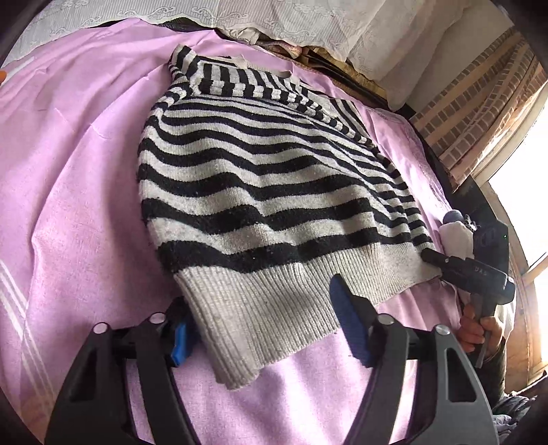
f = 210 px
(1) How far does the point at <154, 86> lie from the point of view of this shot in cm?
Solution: About 18.0 centimetres.
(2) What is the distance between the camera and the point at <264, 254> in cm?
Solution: About 12.5 centimetres.
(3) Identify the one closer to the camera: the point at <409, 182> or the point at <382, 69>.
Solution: The point at <409, 182>.
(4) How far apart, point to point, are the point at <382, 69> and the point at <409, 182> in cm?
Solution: About 57.0 centimetres.
